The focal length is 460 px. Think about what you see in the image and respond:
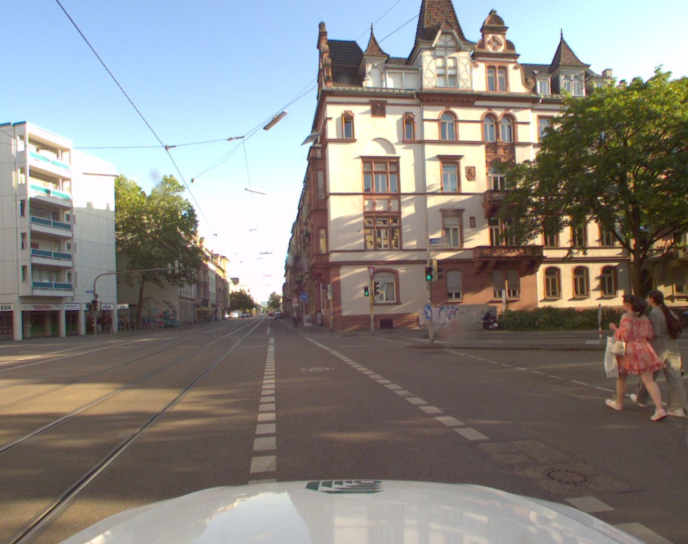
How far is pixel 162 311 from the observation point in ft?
212

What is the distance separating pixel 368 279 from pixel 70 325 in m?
35.5

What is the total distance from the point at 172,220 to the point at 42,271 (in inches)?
709

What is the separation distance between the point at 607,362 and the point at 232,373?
27.2 feet

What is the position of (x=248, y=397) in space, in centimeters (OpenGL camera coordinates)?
(-169, -218, -793)

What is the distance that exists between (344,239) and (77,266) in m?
29.0

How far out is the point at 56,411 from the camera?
7453mm

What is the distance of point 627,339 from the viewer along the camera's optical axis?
6392 mm

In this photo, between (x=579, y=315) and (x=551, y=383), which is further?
(x=579, y=315)

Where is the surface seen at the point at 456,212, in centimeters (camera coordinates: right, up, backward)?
(816, 422, -3428)

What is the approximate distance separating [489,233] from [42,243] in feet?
128

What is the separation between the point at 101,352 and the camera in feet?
68.7

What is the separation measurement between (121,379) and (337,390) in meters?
6.04

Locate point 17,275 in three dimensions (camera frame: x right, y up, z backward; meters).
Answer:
(-27.59, -0.37, -38.55)

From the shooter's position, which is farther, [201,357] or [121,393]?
[201,357]

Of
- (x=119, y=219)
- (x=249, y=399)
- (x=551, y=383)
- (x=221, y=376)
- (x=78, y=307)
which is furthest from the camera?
(x=119, y=219)

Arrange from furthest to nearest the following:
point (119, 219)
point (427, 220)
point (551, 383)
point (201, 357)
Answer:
point (119, 219) > point (427, 220) > point (201, 357) > point (551, 383)

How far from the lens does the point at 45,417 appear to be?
6998 millimetres

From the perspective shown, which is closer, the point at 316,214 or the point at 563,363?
the point at 563,363

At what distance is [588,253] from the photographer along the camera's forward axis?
31462 mm

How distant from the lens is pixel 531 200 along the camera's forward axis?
27621mm

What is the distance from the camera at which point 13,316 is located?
38.2 meters

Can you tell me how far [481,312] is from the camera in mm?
29312
